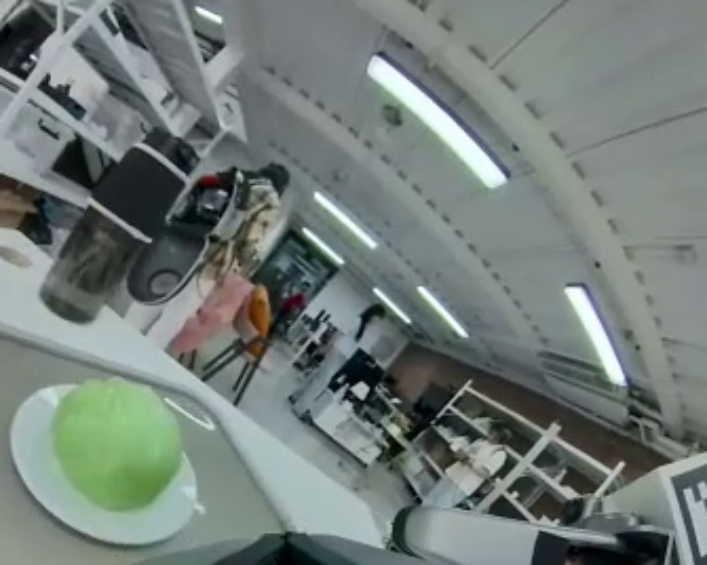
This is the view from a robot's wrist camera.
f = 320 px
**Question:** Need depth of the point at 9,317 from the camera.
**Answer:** About 20.8 cm.

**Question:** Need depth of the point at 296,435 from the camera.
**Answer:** About 282.5 cm.

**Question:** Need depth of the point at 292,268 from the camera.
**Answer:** About 492.2 cm.

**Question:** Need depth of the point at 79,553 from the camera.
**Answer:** About 9.1 cm.

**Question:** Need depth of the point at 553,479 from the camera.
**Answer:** About 299.9 cm.

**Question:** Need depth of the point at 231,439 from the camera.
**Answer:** About 34.5 cm.

